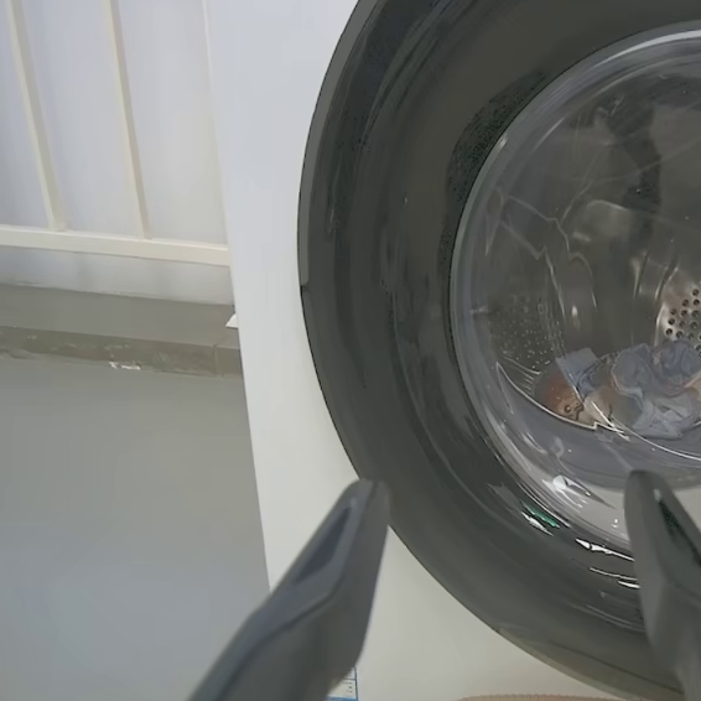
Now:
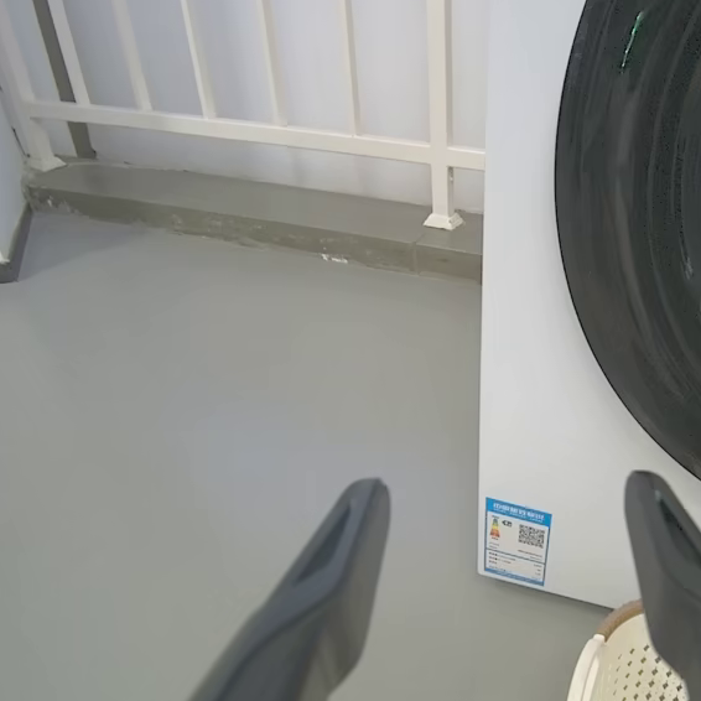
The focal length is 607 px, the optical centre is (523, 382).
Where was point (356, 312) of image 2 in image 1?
[150, 424]
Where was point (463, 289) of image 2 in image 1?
hidden
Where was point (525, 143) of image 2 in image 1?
[274, 264]
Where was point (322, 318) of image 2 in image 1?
[109, 434]
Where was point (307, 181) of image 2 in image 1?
[93, 286]
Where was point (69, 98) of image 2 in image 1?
out of view
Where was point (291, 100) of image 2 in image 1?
[69, 204]
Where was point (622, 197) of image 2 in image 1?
[369, 314]
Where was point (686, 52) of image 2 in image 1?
[410, 186]
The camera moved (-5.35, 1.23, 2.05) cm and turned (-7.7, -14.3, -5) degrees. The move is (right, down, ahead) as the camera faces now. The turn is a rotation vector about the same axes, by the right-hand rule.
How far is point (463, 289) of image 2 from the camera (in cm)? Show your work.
Same point in image 1: hidden, so can't triangulate
Estimated depth ≈ 122.8 cm
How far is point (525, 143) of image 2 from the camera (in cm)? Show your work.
Same point in image 1: (274, 264)
Lens distortion: small
Without the rotation = (274, 264) rotated by (7.7, 14.3, 5) degrees = (446, 173)
Parallax in x = 446 − 525 = -79 px
Pixels from centre = 446 − 523 = -77 px
Depth = (focal length × move right − pixels from centre × move ahead) / parallax = (607 × (-5.35) − (-77) × 2.05) / (-79) = (-3247.45 − (-157.85)) / (-79) = -3089.6 / (-79) = 39.1 cm
